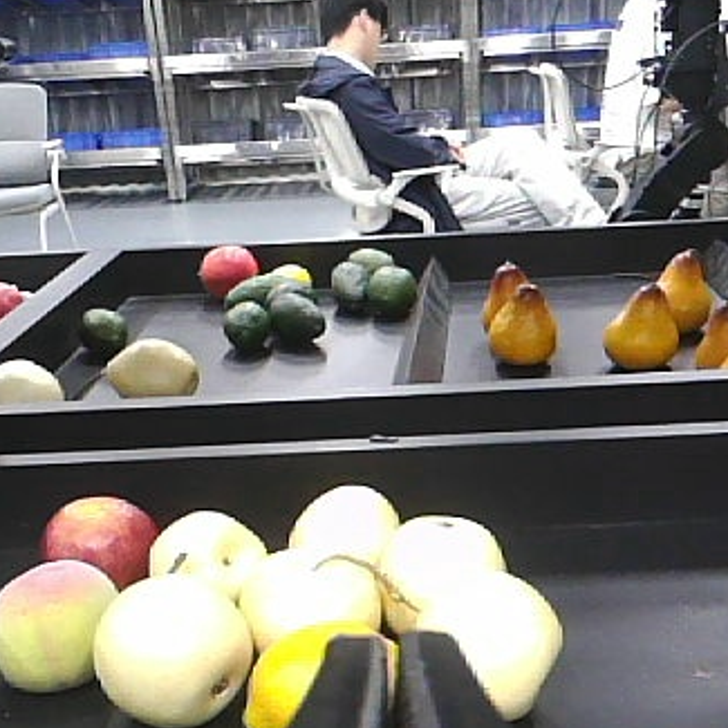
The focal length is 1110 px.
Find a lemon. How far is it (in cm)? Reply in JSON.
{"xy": [285, 673], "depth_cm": 56.5}
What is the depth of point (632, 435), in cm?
80.7
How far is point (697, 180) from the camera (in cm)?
247.6
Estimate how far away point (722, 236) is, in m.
1.550
